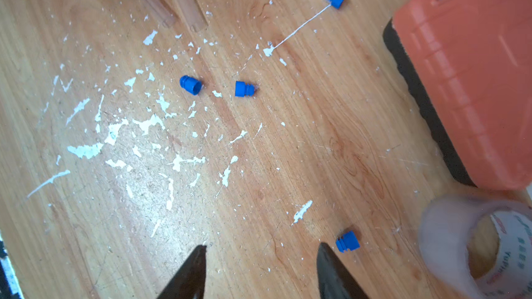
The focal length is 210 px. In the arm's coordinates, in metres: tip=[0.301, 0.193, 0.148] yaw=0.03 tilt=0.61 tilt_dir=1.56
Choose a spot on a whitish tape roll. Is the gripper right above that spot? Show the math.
Whitish tape roll: at (503, 292)
Spot straight below the gripper: (260, 205)
Error right in the image ≈ 0.230 m
Error up in the image ≈ -0.070 m
Image right, in the arm's axes = (cos(yaw), sin(yaw)) = (cos(0.03), sin(0.03)) = (1.000, 0.030)
Image up, in the arm's axes = (-sin(yaw), cos(yaw)) = (-0.030, 1.000)
Move = error right * image right + error up * image up = 0.230 * (1.000, 0.030) + (-0.070) * (-0.030, 1.000) = (0.232, -0.063) m
Target = tip + move = (0.301, 0.193) + (0.232, -0.063) = (0.533, 0.130) m
Length of the move = sqrt(0.232^2 + (-0.063)^2) = 0.240 m
Lined up (within 0.02 m)? 0.240 >= 0.02, so no
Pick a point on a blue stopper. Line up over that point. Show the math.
Blue stopper: at (191, 84)
Spot straight below the gripper: (260, 205)
Error right in the image ≈ -0.075 m
Error up in the image ≈ 0.120 m
Image right, in the arm's axes = (cos(yaw), sin(yaw)) = (cos(0.03), sin(0.03)) = (1.000, 0.030)
Image up, in the arm's axes = (-sin(yaw), cos(yaw)) = (-0.030, 1.000)
Move = error right * image right + error up * image up = -0.075 * (1.000, 0.030) + 0.120 * (-0.030, 1.000) = (-0.079, 0.118) m
Target = tip + move = (0.301, 0.193) + (-0.079, 0.118) = (0.222, 0.311) m
Length of the move = sqrt((-0.079)^2 + 0.118^2) = 0.142 m
Already lined up (within 0.02 m)? 0.142 >= 0.02, so no
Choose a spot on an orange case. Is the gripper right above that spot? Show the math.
Orange case: at (481, 29)
Spot straight below the gripper: (260, 205)
Error right in the image ≈ 0.204 m
Error up in the image ≈ 0.157 m
Image right, in the arm's axes = (cos(yaw), sin(yaw)) = (cos(0.03), sin(0.03)) = (1.000, 0.030)
Image up, in the arm's axes = (-sin(yaw), cos(yaw)) = (-0.030, 1.000)
Move = error right * image right + error up * image up = 0.204 * (1.000, 0.030) + 0.157 * (-0.030, 1.000) = (0.199, 0.163) m
Target = tip + move = (0.301, 0.193) + (0.199, 0.163) = (0.500, 0.356) m
Length of the move = sqrt(0.199^2 + 0.163^2) = 0.257 m
Lined up (within 0.02 m)? 0.257 >= 0.02, so no
